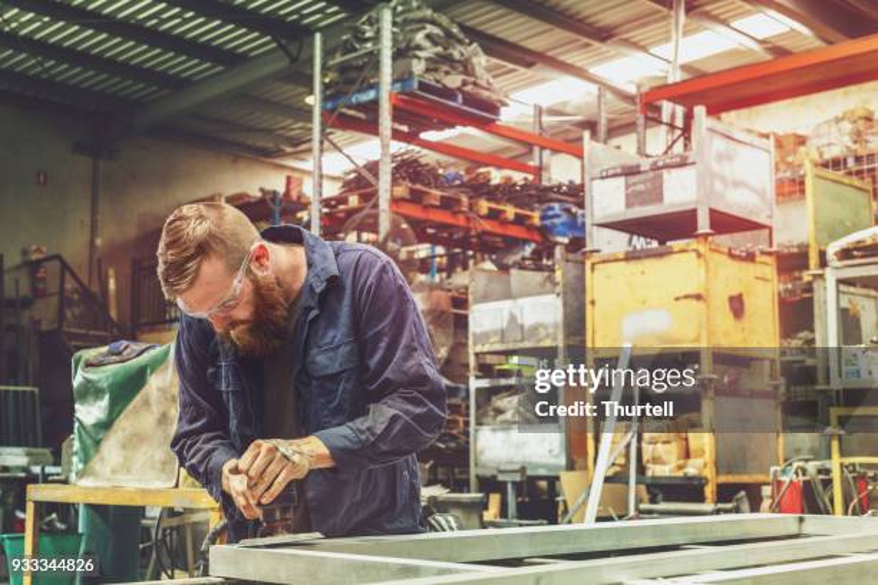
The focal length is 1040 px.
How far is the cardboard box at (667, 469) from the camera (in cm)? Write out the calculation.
Opposite edges: (644, 469), (684, 468)
Real span ≈ 30.3 cm
Apparent span = √((684 − 644)² + (469 − 468)²) = 40 px
Depth = focal length × real span ÷ apparent span = 1040 × 30.3 ÷ 40 = 787.8 cm
